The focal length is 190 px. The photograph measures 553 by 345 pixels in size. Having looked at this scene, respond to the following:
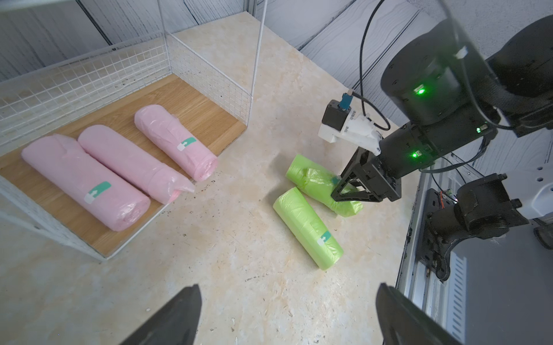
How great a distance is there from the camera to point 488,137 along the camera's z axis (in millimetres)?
199

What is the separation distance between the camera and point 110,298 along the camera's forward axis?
0.742ft

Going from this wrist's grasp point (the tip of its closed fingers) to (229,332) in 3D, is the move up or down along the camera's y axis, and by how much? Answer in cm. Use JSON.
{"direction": "down", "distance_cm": 12.7}

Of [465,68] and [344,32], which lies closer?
[465,68]

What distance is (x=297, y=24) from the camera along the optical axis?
0.595m

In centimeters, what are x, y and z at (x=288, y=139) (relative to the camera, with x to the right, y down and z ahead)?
(1.3, -8.9, 42.3)

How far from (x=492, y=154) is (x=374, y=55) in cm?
44.1

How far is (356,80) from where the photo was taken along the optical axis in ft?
2.023

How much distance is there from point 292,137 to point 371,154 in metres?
0.206

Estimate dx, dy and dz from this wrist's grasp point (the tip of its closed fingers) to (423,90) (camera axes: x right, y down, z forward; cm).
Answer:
(12.4, -12.8, 7.7)

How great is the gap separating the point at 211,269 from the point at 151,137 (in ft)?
0.673

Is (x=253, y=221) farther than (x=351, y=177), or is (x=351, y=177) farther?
(x=253, y=221)

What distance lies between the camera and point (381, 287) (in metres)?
0.092

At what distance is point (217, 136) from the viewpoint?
359mm

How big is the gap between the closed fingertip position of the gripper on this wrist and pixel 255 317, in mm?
207

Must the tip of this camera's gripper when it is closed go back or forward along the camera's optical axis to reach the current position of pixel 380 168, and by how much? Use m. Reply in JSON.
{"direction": "forward", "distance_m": 0.155}

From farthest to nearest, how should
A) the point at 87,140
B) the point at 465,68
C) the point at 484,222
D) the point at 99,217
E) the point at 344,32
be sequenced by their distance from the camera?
the point at 344,32
the point at 484,222
the point at 87,140
the point at 99,217
the point at 465,68

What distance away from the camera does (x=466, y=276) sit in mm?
395

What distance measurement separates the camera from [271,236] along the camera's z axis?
0.316 m

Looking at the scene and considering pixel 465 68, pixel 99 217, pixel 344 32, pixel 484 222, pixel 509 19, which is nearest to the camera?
pixel 465 68

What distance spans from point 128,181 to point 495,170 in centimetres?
91.5

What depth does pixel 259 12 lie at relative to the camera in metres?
0.642

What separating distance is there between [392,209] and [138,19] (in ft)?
2.204

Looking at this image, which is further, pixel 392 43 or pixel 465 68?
pixel 392 43

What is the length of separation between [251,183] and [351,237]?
0.207 metres

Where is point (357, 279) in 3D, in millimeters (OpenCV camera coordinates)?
(125, 153, 328)

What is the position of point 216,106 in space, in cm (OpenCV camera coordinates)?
(-13.4, -14.3, 38.9)
